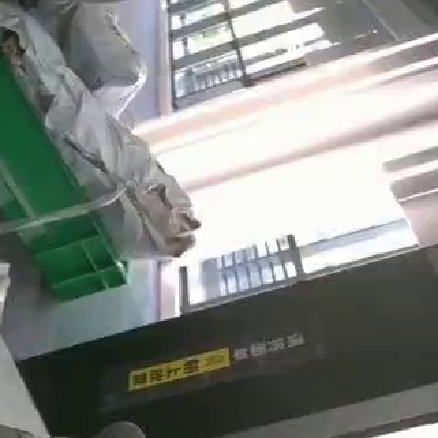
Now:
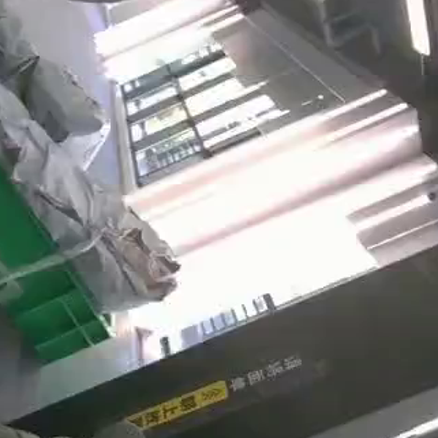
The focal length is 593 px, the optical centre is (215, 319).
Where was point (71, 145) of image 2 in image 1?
[105, 95]
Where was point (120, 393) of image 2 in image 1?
[128, 348]
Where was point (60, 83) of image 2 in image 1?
[100, 30]
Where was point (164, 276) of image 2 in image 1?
[184, 232]
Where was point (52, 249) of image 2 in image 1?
[77, 193]
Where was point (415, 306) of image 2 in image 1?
[423, 301]
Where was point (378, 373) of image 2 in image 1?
[376, 364]
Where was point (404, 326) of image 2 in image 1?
[409, 320]
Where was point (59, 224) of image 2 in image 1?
[86, 172]
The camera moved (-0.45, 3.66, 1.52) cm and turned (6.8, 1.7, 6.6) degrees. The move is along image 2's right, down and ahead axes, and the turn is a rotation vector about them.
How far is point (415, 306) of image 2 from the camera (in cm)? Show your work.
Match in image 1: (423, 301)
Lens distortion: small
Corrected for the turn = (423, 301) rotated by (-6.8, -1.7, -6.6) degrees = (404, 349)
Parallax in y = 349 - 306 = 43 px
Pixels from centre = 349 - 319 = 30 px
Depth = (focal length * move down - pixels from centre * move ahead) / parallax = (593 * 3.66 - 30 * 1.52) / 43 = (2170.38 - 45.6) / 43 = 2124.78 / 43 = 49.4 cm
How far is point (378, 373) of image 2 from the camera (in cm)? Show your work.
Match in image 1: (376, 364)
Lens distortion: small
Corrected for the turn = (376, 364) rotated by (-6.8, -1.7, -6.6) degrees = (368, 417)
Parallax in y = 417 - 373 = 44 px
Pixels from centre = 417 - 319 = 98 px
Depth = (focal length * move down - pixels from centre * move ahead) / parallax = (593 * 3.66 - 98 * 1.52) / 44 = (2170.38 - 148.96) / 44 = 2021.42 / 44 = 45.9 cm
